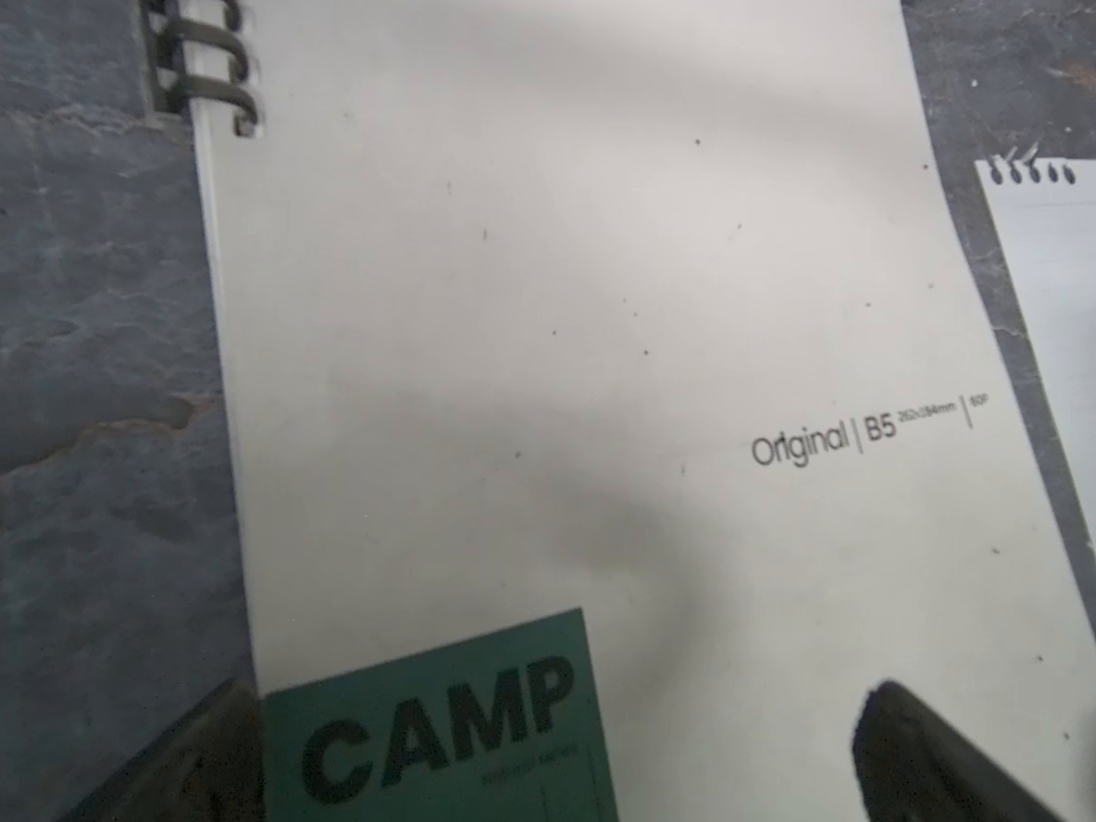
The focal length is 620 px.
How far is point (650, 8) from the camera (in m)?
0.160
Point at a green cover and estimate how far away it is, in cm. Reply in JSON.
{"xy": [436, 757], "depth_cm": 10.4}
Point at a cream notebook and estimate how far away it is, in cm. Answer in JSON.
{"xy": [628, 433], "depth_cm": 13.0}
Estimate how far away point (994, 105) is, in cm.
20.8
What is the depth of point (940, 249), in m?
0.181
